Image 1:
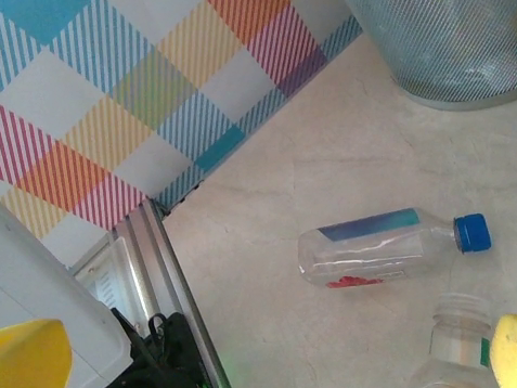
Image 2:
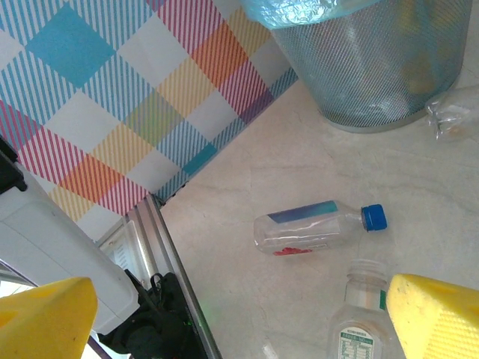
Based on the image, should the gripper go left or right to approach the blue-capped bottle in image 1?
Right
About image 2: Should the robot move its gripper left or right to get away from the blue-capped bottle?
Left
